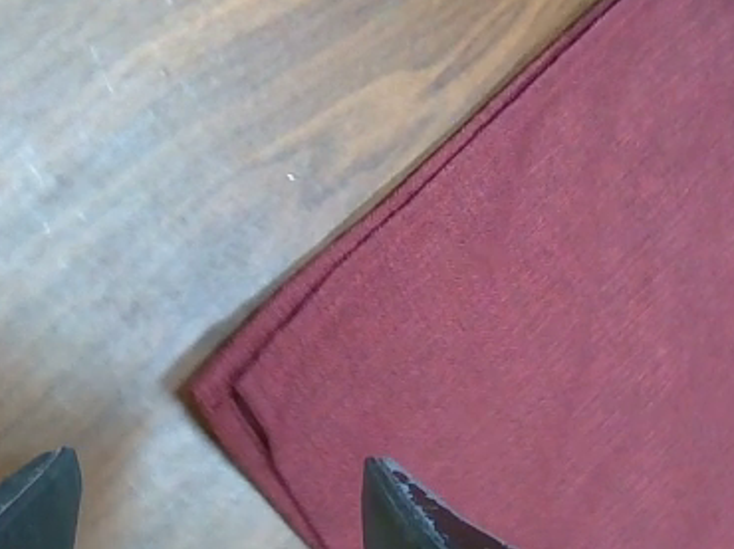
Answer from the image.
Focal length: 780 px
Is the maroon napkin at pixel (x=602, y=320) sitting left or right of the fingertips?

Right

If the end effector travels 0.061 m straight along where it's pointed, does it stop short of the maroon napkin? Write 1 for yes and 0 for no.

1

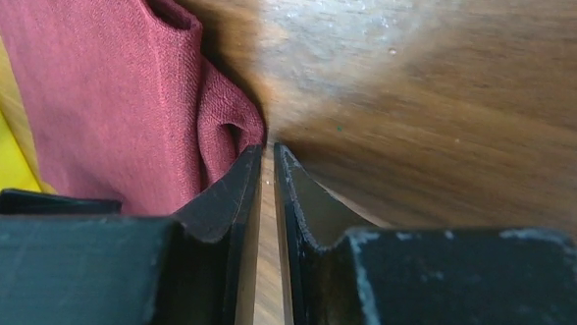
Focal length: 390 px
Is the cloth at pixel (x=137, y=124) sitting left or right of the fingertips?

Left

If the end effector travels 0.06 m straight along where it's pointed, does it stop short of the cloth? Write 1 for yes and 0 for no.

0

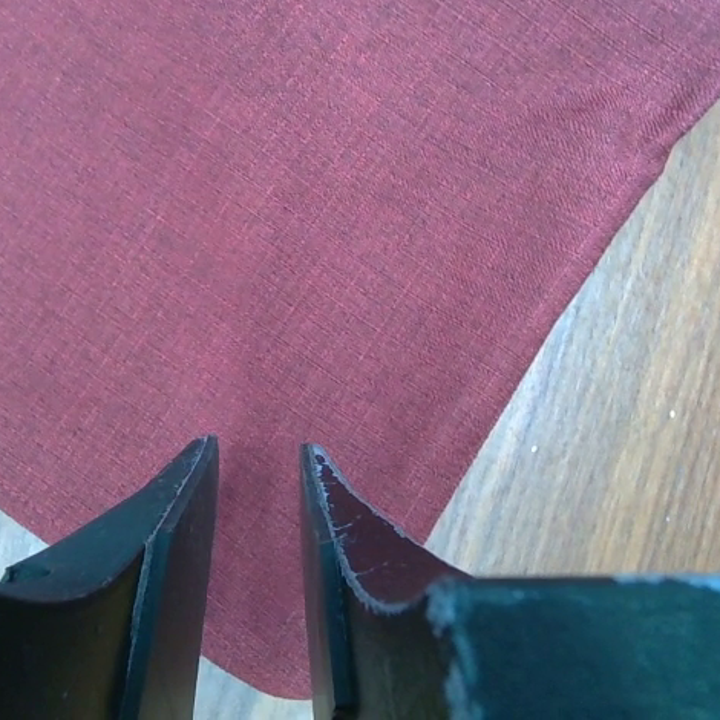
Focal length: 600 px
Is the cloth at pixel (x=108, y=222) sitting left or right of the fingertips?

Left

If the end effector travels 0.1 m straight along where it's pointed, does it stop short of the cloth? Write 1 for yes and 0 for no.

0

